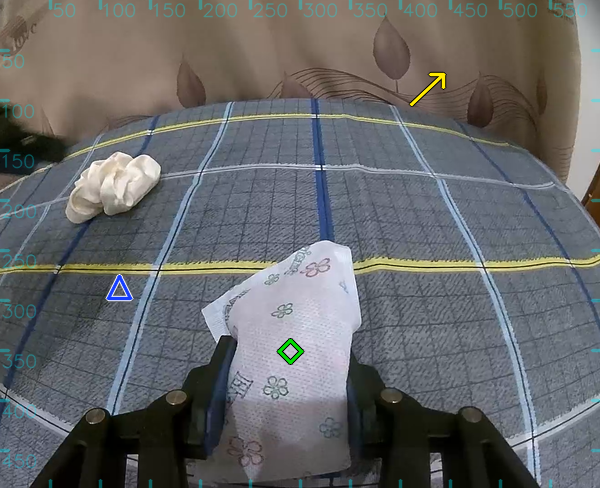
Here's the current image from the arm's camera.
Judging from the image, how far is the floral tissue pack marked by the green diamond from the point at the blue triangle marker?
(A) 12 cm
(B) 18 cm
(A) 12 cm
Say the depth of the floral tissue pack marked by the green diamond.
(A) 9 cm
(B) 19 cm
(A) 9 cm
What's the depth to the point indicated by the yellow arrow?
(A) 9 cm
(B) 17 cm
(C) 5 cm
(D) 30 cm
(D) 30 cm
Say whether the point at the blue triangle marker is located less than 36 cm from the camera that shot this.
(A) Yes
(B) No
(A) Yes
